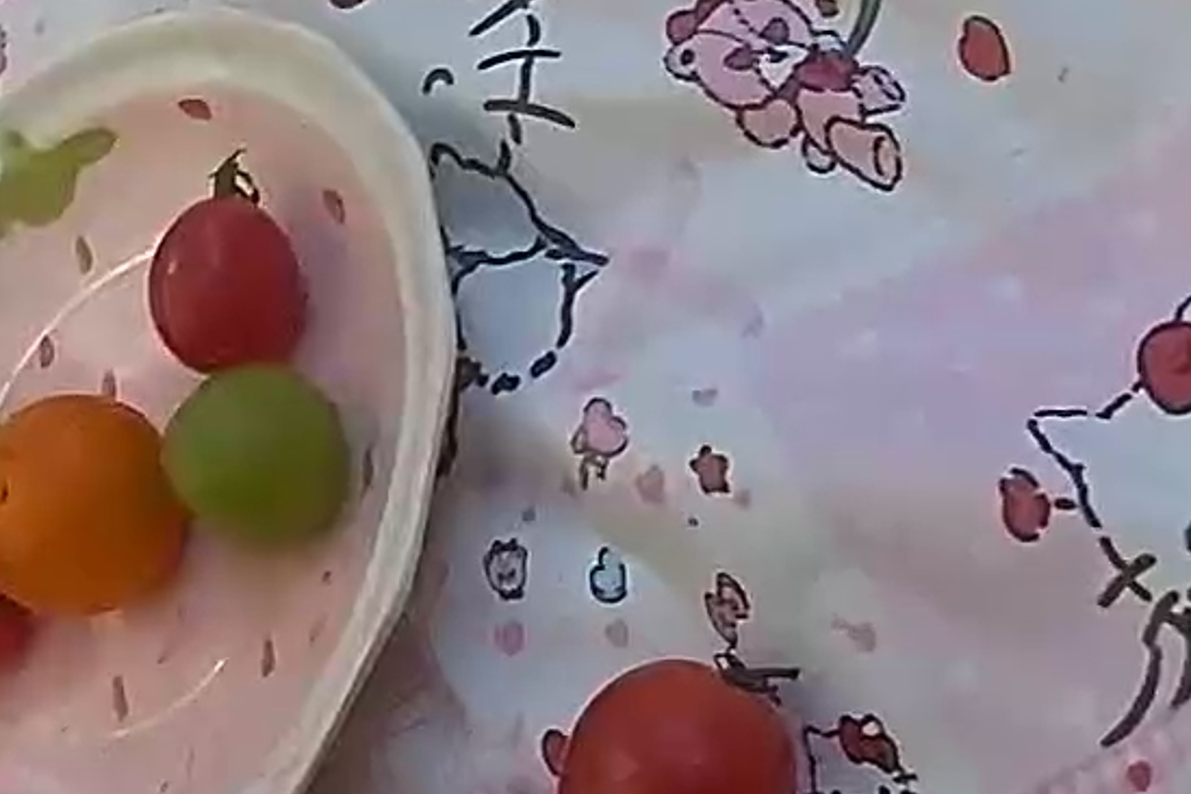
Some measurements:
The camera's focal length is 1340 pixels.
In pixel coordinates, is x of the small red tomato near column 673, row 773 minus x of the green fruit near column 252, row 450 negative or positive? positive
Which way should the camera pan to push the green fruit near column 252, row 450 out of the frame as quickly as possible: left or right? right
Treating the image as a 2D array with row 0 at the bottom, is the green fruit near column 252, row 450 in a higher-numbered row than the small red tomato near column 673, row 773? yes
